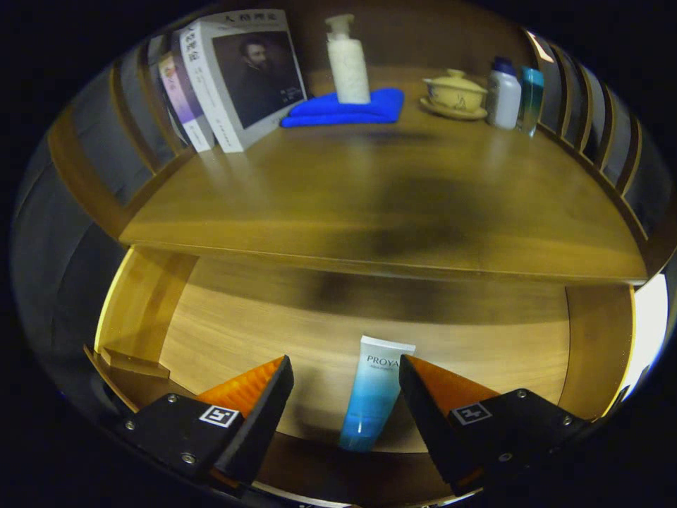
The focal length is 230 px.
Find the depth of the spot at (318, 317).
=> 21.4 cm
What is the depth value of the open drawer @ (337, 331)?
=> 20.3 cm
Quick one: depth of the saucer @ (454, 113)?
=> 19.3 cm
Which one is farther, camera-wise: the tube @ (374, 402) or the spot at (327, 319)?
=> the spot at (327, 319)
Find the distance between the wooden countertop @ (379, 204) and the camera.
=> 13.2 cm
